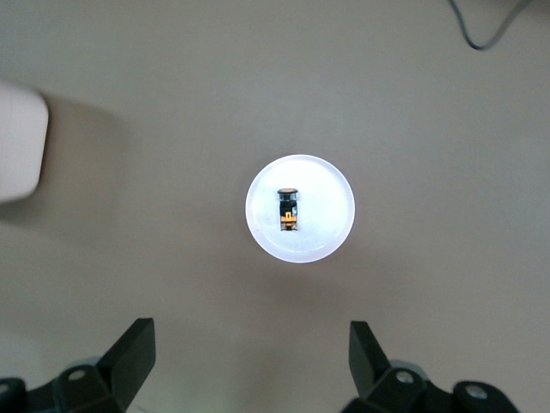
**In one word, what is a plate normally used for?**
Serving

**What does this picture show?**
A small black and orange object sits on a round white plate on a plain grayish surface, with a white object at the left edge, a cable at the top right and two dark gripper fingers at the bottom.

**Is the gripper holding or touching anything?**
No, the gripper is open and empty.

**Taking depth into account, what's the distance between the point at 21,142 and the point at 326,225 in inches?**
20.5 in

